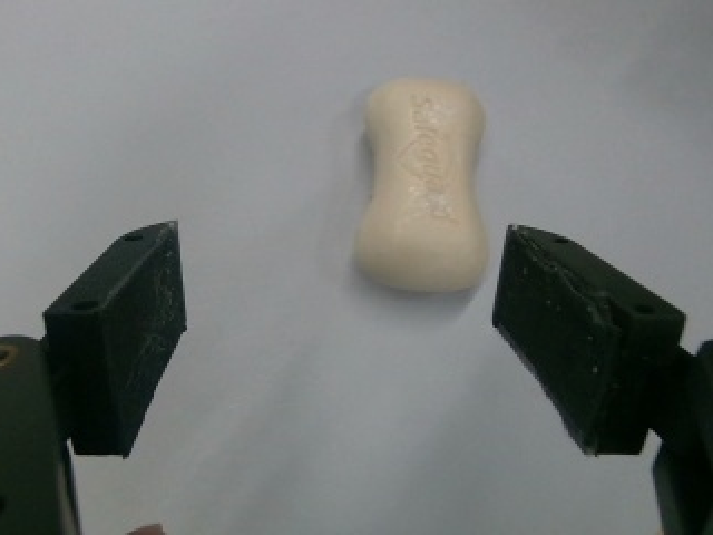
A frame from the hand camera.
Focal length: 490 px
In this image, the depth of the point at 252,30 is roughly 24.1 centimetres.
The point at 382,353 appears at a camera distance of 19.4 centimetres.
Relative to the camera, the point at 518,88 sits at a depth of 24.6 centimetres.
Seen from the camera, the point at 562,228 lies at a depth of 22.3 centimetres.
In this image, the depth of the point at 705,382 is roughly 7.0 centimetres.
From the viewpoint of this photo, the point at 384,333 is 19.7 centimetres away.
